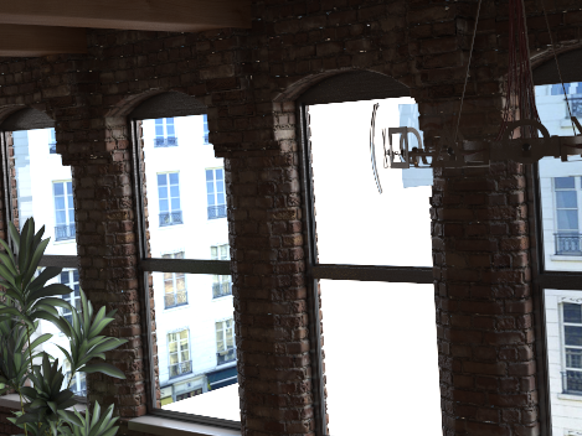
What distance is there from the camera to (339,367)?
250 inches

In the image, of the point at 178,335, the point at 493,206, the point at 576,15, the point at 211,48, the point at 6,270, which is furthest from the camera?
the point at 178,335

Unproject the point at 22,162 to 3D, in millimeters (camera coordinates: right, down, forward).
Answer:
(-1984, -411, 8166)

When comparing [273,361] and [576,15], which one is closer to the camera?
[576,15]

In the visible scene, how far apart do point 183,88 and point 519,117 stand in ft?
14.3

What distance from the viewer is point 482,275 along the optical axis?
17.9 ft

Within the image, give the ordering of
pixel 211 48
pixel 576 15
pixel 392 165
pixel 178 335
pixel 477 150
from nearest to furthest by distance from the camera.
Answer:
pixel 477 150 < pixel 392 165 < pixel 576 15 < pixel 211 48 < pixel 178 335

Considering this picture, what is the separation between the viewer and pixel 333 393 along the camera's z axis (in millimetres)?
6393

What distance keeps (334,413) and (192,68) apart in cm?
220

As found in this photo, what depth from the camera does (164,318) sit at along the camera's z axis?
7275mm

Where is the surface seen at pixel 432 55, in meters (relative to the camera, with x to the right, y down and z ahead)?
(0.69, -0.80, 5.33)

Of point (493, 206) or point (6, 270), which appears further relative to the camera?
point (6, 270)

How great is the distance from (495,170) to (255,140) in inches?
152

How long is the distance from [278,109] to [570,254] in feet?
6.12

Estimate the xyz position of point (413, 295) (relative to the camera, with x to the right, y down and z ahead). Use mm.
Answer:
(665, 418, 5956)

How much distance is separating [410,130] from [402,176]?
0.12 m

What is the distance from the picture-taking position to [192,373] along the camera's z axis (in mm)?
7145

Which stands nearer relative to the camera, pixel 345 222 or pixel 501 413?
pixel 501 413

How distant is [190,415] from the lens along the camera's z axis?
7.18m

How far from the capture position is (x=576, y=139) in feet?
8.19

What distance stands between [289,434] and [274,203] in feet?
4.43

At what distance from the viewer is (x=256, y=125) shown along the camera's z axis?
6294 mm

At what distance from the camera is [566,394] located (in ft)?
17.8
